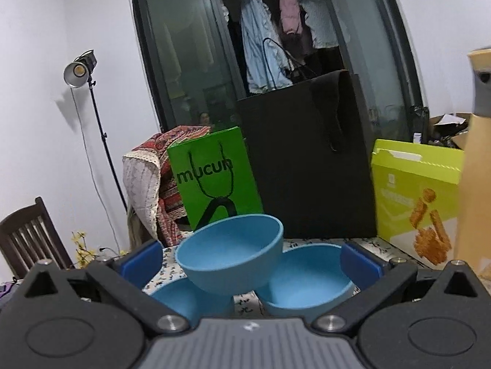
(1) Need the farther of the black bag at pixel (307, 156) and the yellow-green snack box at pixel (416, 203) from the camera.
Solution: the black bag
(2) Report the depth value at the green bag at pixel (215, 181).
Solution: around 24.1 inches
(3) Of the dark chair at pixel (28, 236) and the top bowl at pixel (231, 253), which is a longer way from the camera?
Solution: the dark chair
(4) Would the top bowl at pixel (231, 253) go between two walls 8 inches apart? Yes or no?
Solution: yes
